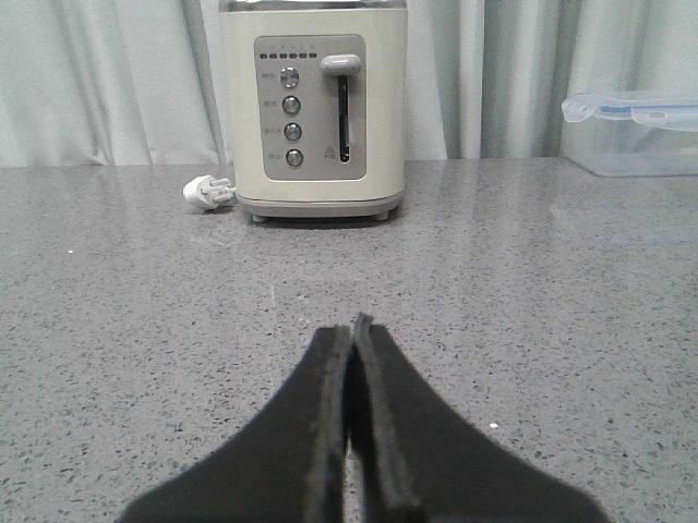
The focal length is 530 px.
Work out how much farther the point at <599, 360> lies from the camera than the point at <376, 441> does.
approx. 19.6 cm
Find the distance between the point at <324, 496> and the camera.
approx. 6.3 cm
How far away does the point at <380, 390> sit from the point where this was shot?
approx. 8.9 cm
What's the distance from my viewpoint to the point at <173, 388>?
approx. 25.9 cm
